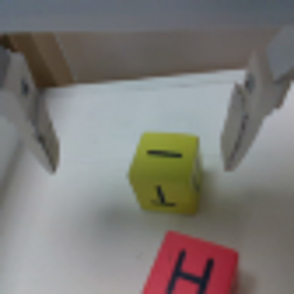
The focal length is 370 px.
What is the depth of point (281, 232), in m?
0.197
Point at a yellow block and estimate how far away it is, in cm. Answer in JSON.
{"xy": [166, 169], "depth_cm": 19.2}
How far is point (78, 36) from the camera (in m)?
0.396
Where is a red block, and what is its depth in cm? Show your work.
Position in the image: (183, 264)
Edge pixels: (155, 262), (236, 262)
Apparent size = 236 - 155 = 81 px
Actual size: about 3.4 cm
Distance from the camera = focal length * actual size / apparent size = 370 * 3.4 / 81 = 15.5 cm
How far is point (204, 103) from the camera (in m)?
0.271
